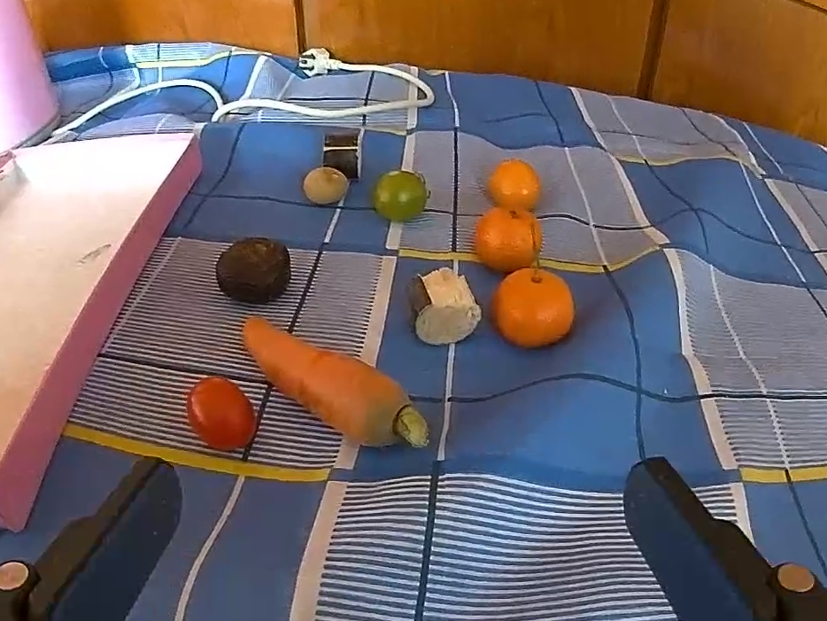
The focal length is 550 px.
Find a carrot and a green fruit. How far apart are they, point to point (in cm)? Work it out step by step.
Carrot: pixel (360, 401), depth ≈ 20.4 cm
Green fruit: pixel (400, 194), depth ≈ 33.0 cm
Difference across the image ≈ 10.4 cm
Depth difference = 33.0 - 20.4 = 12.6 cm
Distance = sqrt(difference across the image^2 + depth difference^2) = sqrt(10.4^2 + 12.6^2) = 16.3 cm
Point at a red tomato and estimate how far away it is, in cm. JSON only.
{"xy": [218, 409], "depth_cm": 20.0}
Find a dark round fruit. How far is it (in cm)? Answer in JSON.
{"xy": [252, 269], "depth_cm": 27.2}
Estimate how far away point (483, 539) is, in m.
0.174
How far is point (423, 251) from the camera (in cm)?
31.9
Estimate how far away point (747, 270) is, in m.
0.314
